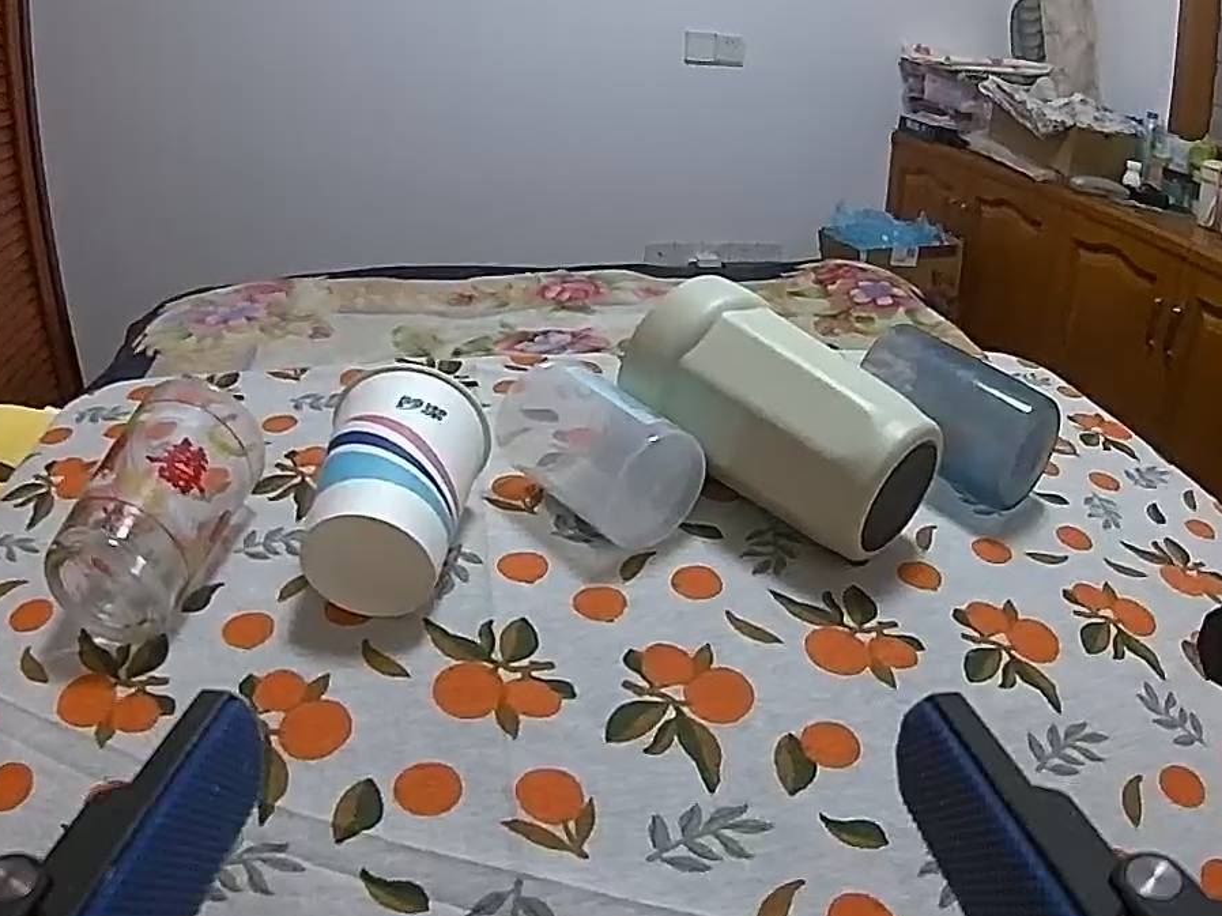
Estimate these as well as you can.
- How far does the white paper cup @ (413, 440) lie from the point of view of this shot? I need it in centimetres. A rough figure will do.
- Roughly 31 centimetres from the viewpoint.
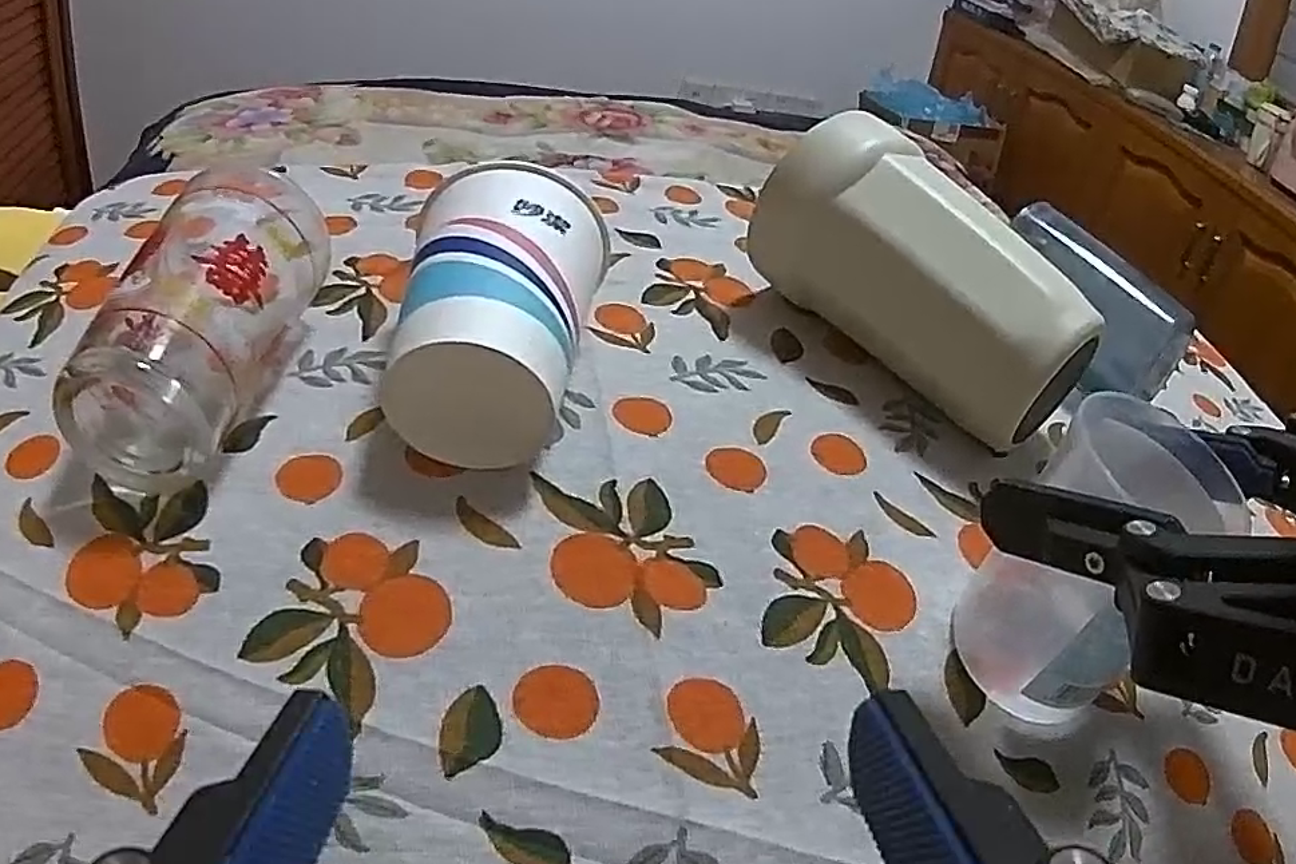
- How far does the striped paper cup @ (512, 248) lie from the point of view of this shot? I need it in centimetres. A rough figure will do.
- Roughly 24 centimetres from the viewpoint.
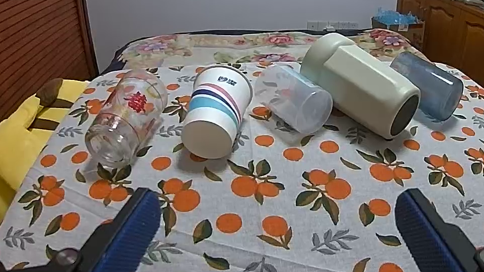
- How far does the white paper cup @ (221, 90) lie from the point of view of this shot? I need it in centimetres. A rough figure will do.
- Roughly 31 centimetres from the viewpoint.
